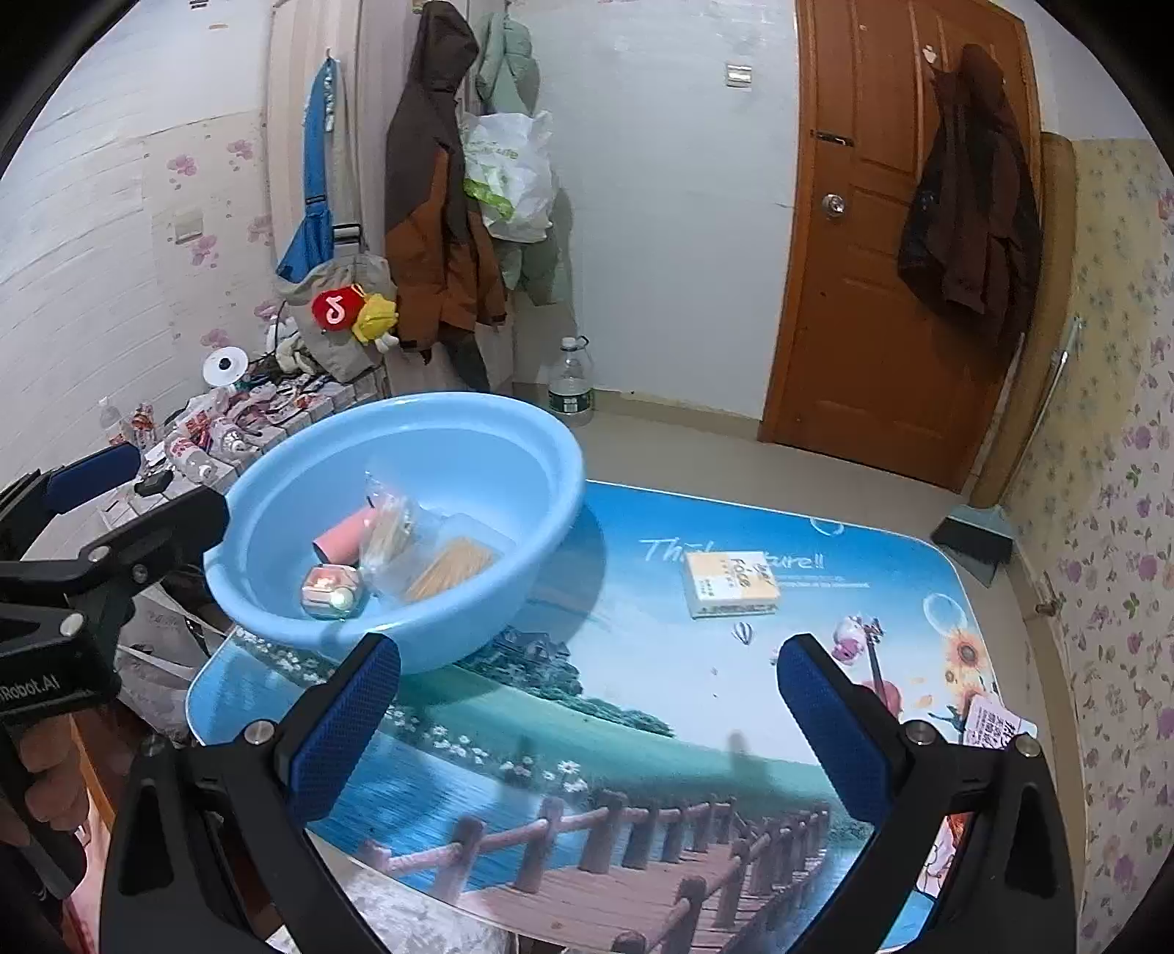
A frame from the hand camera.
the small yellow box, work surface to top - 24 mm.
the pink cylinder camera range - 311 mm.
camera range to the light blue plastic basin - 342 mm.
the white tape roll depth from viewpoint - 878 mm.
